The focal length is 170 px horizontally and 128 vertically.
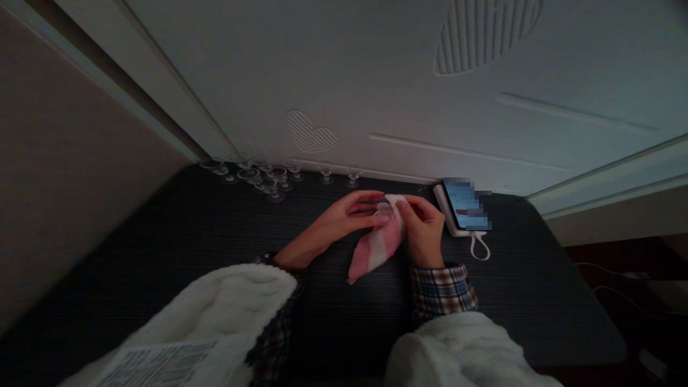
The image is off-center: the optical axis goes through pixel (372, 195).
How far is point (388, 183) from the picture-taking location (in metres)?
0.412

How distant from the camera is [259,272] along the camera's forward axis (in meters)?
0.162

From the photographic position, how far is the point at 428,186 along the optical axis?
41.0 cm

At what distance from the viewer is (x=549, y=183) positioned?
386 mm

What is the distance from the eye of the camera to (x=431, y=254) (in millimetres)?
228

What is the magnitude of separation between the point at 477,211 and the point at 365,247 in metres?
0.237

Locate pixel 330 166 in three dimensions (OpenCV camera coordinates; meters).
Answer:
(-0.079, -0.072, 0.322)

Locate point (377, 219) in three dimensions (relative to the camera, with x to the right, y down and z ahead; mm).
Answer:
(7, 42, 212)

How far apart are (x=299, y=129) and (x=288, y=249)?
23.3 cm

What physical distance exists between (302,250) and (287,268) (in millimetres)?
28

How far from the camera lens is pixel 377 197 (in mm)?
268

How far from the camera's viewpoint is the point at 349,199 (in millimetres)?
238

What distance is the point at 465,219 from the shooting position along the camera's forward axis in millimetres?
321

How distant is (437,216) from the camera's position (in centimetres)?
23.9

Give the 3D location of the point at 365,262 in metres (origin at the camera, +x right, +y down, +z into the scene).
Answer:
(-0.010, 0.133, 0.252)
